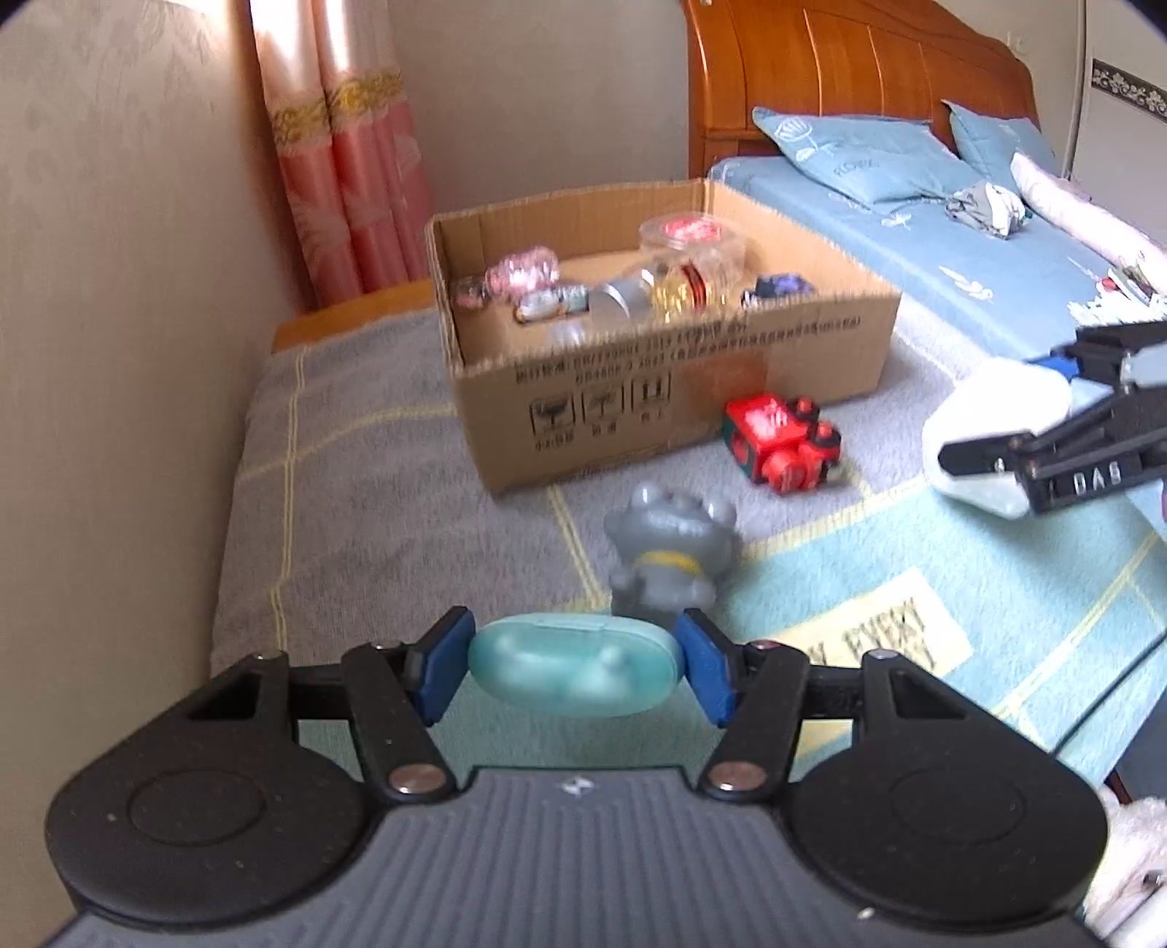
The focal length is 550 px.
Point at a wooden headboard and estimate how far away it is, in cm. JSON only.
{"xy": [808, 57], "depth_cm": 98.6}
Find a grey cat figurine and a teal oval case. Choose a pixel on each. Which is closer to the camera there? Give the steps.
Grey cat figurine: at (678, 541), depth: about 20.5 cm
Teal oval case: at (548, 663), depth: about 12.3 cm
Depths: 12.3 < 20.5
Closer to the camera: teal oval case
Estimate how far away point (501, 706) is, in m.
0.199
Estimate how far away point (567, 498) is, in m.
0.269
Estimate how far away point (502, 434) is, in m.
0.243
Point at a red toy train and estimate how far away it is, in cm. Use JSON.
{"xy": [780, 443], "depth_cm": 25.0}
